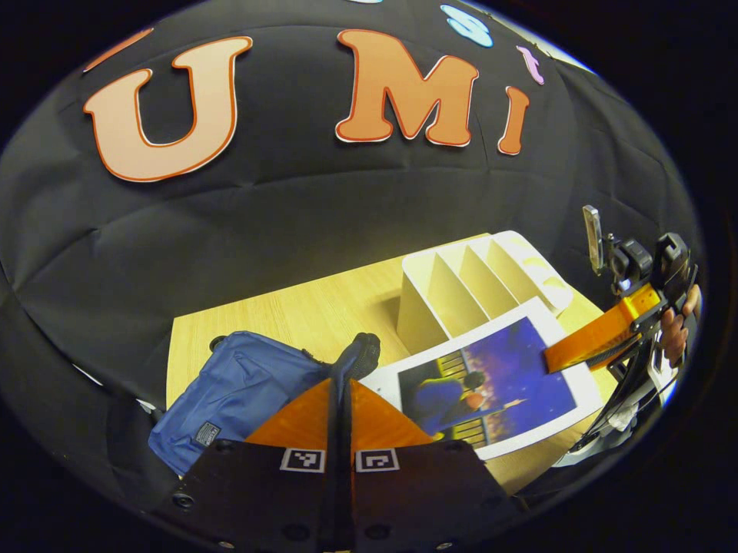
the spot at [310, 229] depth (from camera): 21.1 in.
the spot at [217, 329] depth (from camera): 20.4 in.
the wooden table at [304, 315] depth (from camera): 22.5 in.
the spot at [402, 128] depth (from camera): 16.5 in.
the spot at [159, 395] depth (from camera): 20.4 in.
